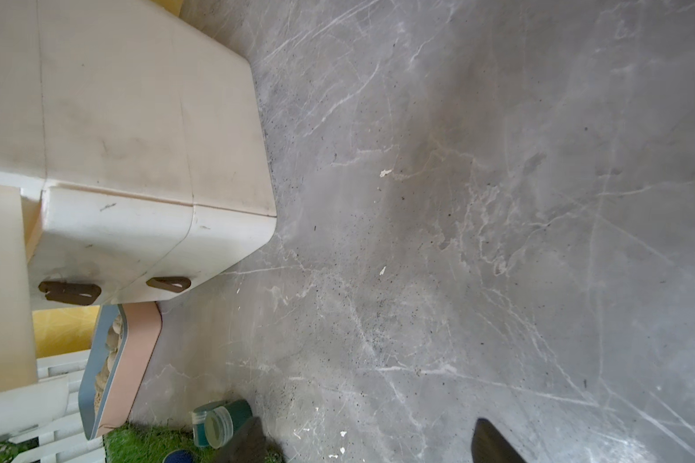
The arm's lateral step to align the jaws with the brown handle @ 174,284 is 0.20m to the left.
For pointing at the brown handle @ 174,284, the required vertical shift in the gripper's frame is down.
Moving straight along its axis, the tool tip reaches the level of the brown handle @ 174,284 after 0.20m.
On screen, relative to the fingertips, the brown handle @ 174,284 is higher.
